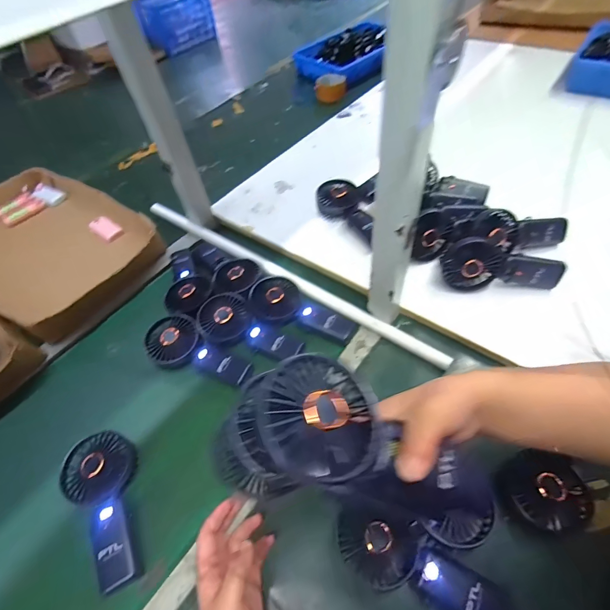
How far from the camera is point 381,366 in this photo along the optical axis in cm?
52.6

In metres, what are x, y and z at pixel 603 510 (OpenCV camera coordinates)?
(0.343, 0.236, 0.406)

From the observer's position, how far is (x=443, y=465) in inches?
10.14

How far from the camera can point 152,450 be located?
49.8cm

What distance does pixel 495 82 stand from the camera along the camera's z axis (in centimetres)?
106.2

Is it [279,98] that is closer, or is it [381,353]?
[381,353]

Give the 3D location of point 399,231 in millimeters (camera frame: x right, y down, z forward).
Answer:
(108, -83, 401)

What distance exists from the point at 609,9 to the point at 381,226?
1526mm

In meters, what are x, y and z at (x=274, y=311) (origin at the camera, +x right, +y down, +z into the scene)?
(-0.051, 0.011, 0.579)

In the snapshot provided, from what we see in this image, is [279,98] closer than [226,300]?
No

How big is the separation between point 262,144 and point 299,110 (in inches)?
7.57

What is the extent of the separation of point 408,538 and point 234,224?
0.591 m

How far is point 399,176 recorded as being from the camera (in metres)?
0.350

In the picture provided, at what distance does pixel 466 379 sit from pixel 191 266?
1.733ft

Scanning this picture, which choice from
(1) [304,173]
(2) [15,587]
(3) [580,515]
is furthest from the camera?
(1) [304,173]

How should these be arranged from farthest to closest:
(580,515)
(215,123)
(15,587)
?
(215,123) → (15,587) → (580,515)

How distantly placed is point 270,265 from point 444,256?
11.65 inches

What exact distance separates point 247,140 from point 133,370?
0.691 m

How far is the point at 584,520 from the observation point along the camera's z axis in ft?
1.269

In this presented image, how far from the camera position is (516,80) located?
1005 millimetres

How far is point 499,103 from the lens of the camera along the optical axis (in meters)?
1.075

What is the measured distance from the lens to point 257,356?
1.812 ft

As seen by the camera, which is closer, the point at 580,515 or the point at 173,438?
the point at 580,515
